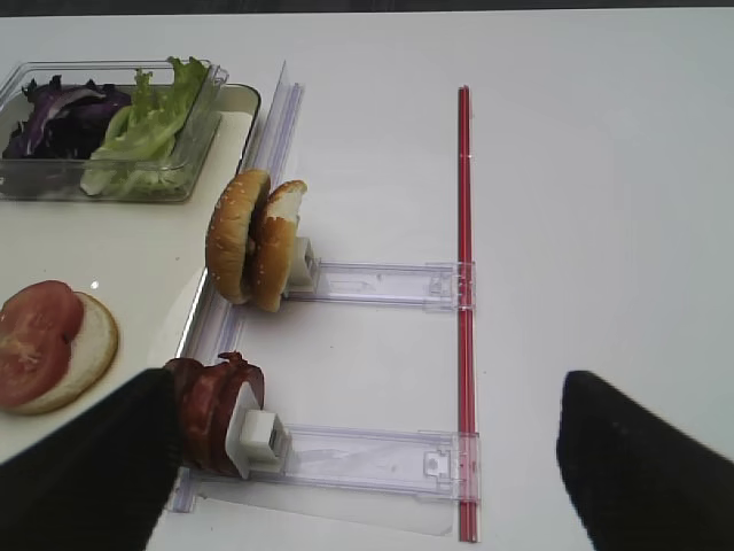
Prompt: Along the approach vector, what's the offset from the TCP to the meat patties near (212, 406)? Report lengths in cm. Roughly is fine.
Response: 15 centimeters.

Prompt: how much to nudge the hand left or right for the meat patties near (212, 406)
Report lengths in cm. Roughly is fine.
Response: 8 centimeters left.

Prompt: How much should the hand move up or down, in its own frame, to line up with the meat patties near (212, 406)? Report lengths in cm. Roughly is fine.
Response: 11 centimeters down.

